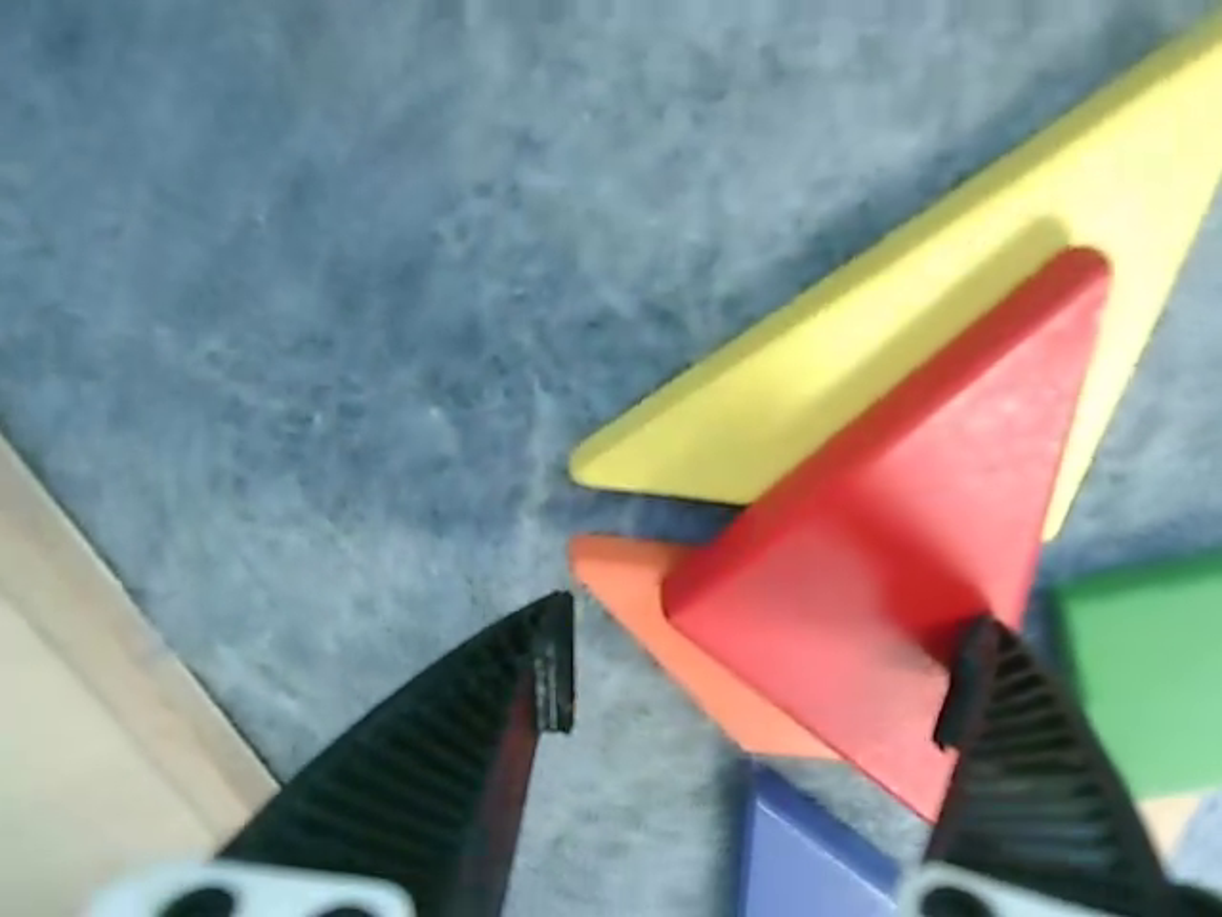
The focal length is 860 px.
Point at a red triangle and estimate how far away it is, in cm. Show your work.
Location: (837, 591)
Endpoints: (789, 711), (1106, 287)
Size in the image = sqrt((1106 - 789)**2 + (711 - 287)**2) = 529 px
Real size ~ 6.8 cm
Distance from the camera = focal length * real size / size in the image = 860 * 6.8 / 529 = 11.1 cm
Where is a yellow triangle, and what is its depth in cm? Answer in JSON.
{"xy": [1117, 180], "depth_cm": 9.0}
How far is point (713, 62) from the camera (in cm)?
9.0
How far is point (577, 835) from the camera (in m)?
0.155
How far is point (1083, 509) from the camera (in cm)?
11.7
